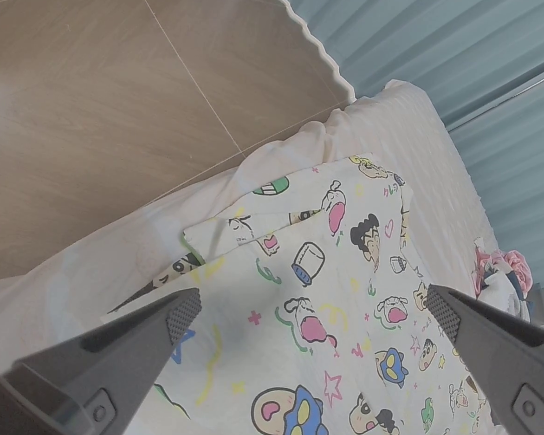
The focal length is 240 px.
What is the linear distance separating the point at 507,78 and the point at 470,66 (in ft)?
0.716

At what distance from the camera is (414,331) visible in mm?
261

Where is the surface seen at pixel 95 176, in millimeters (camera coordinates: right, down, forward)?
(-400, -76, 486)

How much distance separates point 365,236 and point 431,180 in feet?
1.231

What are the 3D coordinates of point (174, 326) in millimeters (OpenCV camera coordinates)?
(-37, 42, 88)

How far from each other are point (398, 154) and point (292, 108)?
2.212ft

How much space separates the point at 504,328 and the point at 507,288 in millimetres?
648

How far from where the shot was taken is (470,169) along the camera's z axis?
3.715 feet

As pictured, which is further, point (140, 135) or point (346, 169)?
point (140, 135)

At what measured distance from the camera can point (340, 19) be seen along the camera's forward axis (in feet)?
3.727

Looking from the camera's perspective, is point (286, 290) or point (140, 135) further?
point (140, 135)

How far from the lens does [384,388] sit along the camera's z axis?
0.581ft

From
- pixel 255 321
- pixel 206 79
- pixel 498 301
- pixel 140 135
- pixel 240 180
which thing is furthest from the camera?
pixel 206 79

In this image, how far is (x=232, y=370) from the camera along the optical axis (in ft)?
0.396

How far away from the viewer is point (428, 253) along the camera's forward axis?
35.3 centimetres

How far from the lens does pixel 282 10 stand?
1.224m

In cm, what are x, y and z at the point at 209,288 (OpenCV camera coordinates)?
(-3.5, 4.0, 13.5)

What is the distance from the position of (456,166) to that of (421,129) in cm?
32.8

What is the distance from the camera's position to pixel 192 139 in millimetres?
655

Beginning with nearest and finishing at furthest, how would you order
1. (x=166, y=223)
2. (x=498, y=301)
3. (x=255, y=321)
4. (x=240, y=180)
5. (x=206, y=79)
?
(x=255, y=321) → (x=166, y=223) → (x=240, y=180) → (x=498, y=301) → (x=206, y=79)

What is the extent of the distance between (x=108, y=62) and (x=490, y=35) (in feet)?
5.460

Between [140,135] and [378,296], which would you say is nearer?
[378,296]

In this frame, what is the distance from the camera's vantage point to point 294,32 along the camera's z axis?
1.209m
